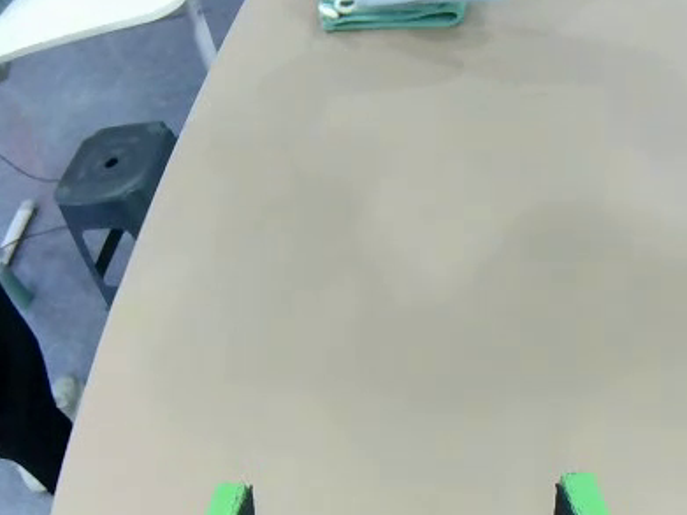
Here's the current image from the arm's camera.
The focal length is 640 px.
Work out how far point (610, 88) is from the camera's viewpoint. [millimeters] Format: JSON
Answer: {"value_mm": 578}
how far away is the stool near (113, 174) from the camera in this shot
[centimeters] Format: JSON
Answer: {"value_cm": 139.4}
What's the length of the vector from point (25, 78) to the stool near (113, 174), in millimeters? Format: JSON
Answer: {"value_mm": 1867}
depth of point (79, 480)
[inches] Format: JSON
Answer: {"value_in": 16.3}
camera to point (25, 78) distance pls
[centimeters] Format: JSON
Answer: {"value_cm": 278.4}
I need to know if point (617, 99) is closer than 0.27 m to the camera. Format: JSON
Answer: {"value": false}
